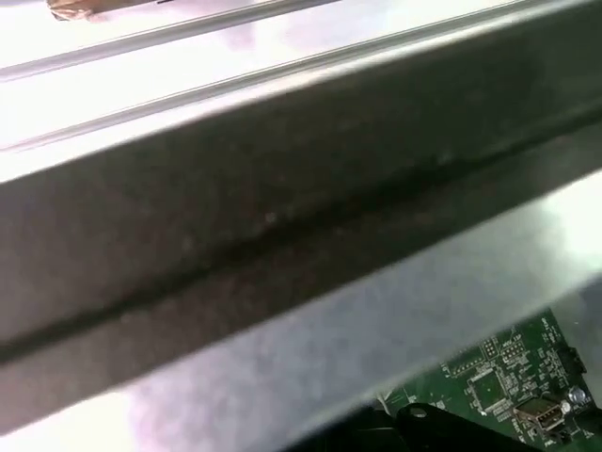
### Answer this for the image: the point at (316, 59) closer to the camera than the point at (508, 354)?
Nope.

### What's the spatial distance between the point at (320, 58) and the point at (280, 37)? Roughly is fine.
3 cm.

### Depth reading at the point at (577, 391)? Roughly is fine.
18 cm.

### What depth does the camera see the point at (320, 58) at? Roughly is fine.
22 cm.

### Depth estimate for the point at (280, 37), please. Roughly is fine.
22 cm.

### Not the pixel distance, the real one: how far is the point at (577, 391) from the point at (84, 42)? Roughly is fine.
31 cm.

